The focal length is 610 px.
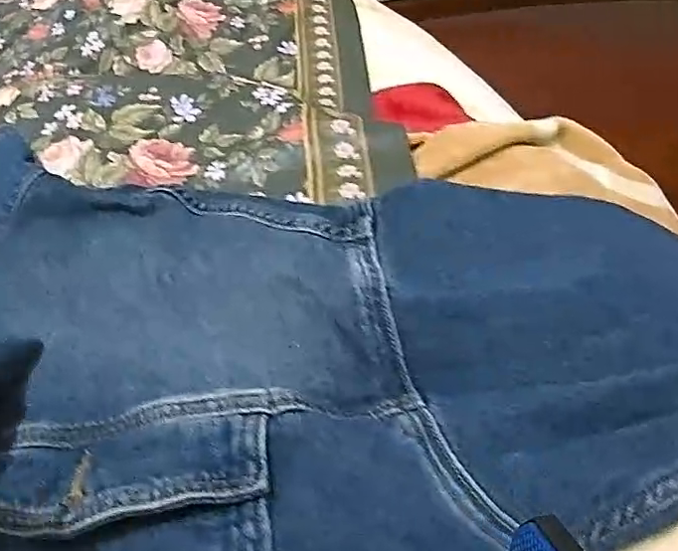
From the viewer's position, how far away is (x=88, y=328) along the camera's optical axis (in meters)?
0.273

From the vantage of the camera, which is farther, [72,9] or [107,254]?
[72,9]

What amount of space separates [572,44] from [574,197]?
56.50 inches

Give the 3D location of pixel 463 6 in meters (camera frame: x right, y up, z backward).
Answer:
(0.376, 0.776, -1.630)

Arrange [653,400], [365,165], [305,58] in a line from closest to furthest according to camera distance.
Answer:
[653,400], [365,165], [305,58]

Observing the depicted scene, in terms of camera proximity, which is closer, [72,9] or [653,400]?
[653,400]

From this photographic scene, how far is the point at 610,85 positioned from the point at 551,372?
4.520 feet

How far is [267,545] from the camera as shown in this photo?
18.0cm

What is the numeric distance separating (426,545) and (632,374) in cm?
11.2

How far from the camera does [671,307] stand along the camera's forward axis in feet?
0.836

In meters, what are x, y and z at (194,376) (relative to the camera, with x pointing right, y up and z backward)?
(-0.058, -0.041, -0.242)

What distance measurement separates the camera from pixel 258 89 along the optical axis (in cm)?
42.5

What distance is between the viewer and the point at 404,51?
53.3 centimetres

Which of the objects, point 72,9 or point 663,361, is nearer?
point 663,361

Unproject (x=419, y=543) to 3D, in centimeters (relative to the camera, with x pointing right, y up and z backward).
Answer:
(2.7, -8.2, -17.8)

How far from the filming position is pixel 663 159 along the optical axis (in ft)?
3.824

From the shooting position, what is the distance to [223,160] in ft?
1.226

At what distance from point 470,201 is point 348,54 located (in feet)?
0.930

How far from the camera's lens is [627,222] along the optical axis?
0.292 meters

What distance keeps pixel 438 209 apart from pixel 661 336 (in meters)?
0.122

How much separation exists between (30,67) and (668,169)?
1.165 metres

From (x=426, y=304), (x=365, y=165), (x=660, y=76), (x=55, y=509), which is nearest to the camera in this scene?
(x=55, y=509)

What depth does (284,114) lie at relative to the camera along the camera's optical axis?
0.390 meters
